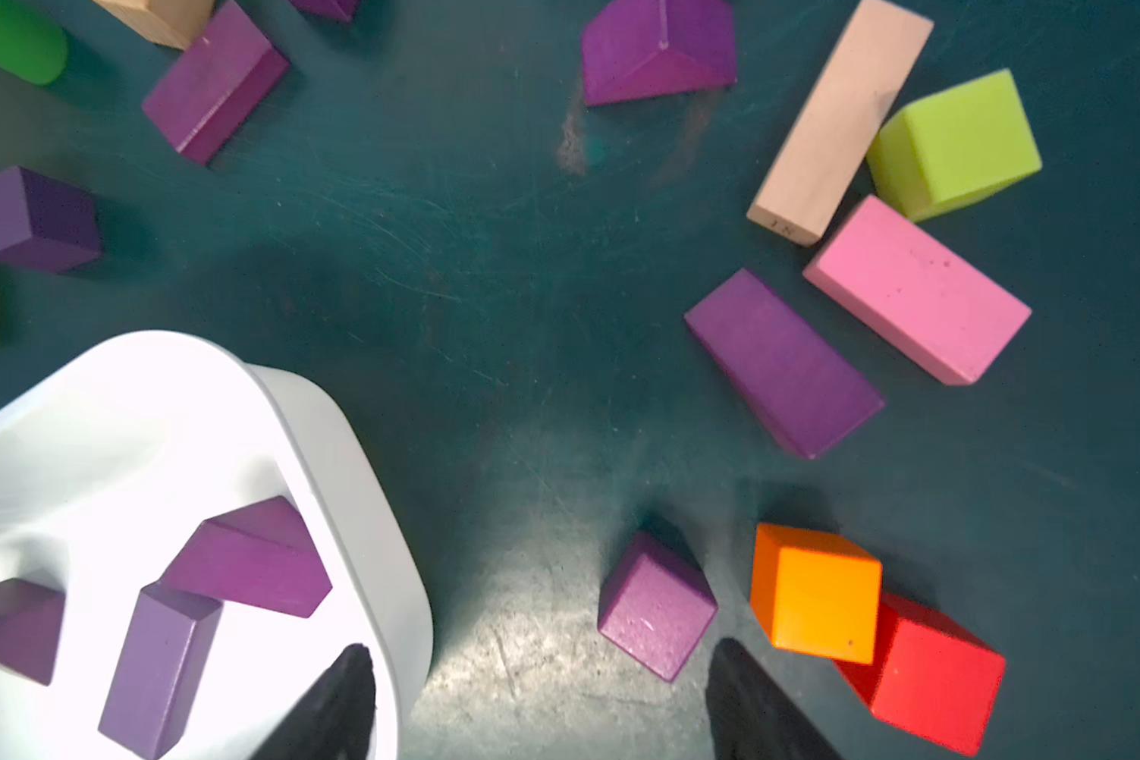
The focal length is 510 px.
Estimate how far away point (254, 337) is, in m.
0.222
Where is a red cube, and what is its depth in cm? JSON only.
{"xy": [931, 679], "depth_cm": 15.1}
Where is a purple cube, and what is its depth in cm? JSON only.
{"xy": [809, 395], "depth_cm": 16.7}
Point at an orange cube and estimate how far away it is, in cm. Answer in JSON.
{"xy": [814, 578], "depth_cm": 15.8}
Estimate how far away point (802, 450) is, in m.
0.164
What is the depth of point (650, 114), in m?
0.198
